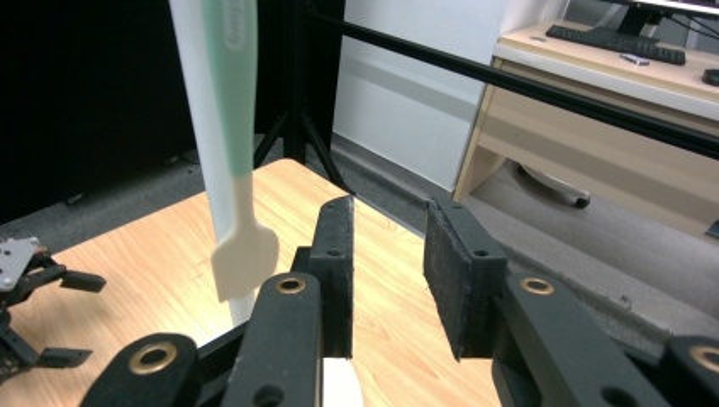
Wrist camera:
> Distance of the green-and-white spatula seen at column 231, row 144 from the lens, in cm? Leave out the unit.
17.5
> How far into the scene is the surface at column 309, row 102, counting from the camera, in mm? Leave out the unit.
1701
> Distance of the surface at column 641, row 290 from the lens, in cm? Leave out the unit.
135.7
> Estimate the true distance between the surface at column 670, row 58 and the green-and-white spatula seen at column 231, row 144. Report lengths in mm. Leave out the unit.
1534
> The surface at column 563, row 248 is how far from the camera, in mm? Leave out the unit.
1499
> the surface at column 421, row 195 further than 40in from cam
yes
